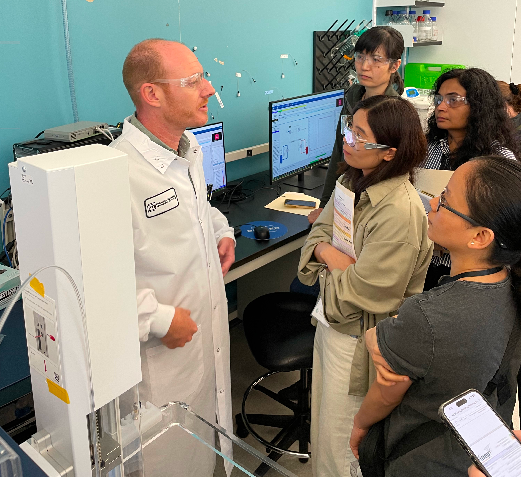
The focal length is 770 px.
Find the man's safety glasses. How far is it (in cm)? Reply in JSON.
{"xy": [184, 81], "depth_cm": 197.7}
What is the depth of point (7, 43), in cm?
222.1
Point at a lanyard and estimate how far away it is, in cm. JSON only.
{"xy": [469, 274], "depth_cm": 165.3}
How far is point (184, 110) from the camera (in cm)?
198.9
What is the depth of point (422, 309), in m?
1.642
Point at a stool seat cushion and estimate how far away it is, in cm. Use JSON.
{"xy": [281, 330], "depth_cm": 244.3}
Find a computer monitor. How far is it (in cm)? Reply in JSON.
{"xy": [302, 136], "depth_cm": 310.4}
